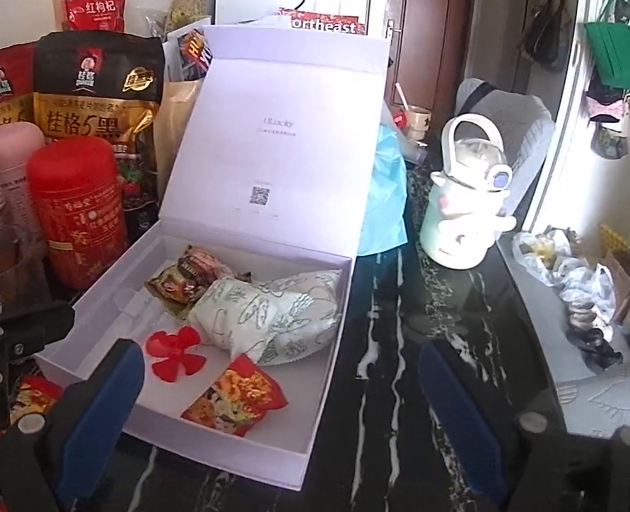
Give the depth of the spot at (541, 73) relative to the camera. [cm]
Close to 191.7 centimeters.
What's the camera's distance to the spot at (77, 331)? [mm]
Close to 290 millimeters.
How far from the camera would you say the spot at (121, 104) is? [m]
Depth: 0.383 meters.
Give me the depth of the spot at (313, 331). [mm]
319 millimeters, roughly.
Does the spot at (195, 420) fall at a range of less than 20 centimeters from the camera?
no
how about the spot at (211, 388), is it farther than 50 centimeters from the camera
no
